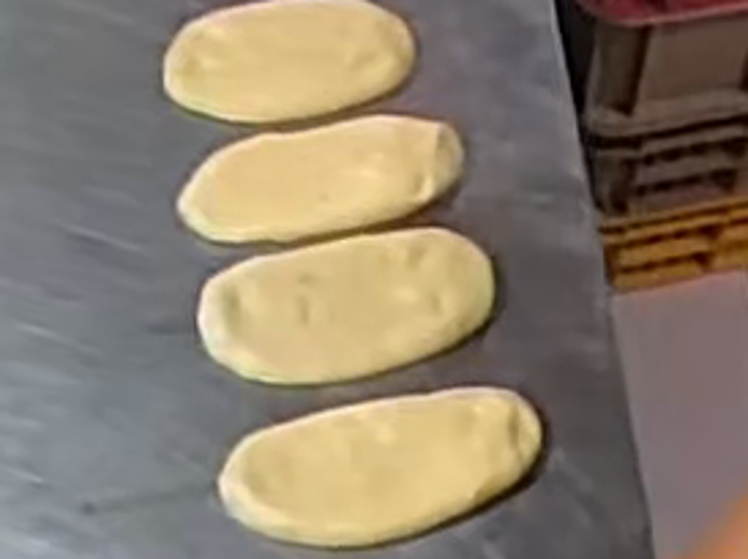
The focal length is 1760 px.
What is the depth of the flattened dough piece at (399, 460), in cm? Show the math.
Endpoints: (220, 504), (544, 440)
True span ≈ 12.2 cm
Span in pixels = √((544 - 220)² + (504 - 440)²) = 330 px
Distance from the camera = focal length · true span / span in pixels = 1760 · 12.2 / 330 = 65.1 cm
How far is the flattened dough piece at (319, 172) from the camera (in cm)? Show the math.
Endpoints: (177, 206), (464, 156)
True span ≈ 11.6 cm
Span in pixels = √((464 - 177)² + (206 - 156)²) = 291 px
Distance from the camera = focal length · true span / span in pixels = 1760 · 11.6 / 291 = 70.2 cm
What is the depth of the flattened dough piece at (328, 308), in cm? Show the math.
Endpoints: (199, 339), (496, 279)
True span ≈ 11.6 cm
Span in pixels = √((496 - 199)² + (339 - 279)²) = 303 px
Distance from the camera = focal length · true span / span in pixels = 1760 · 11.6 / 303 = 67.4 cm
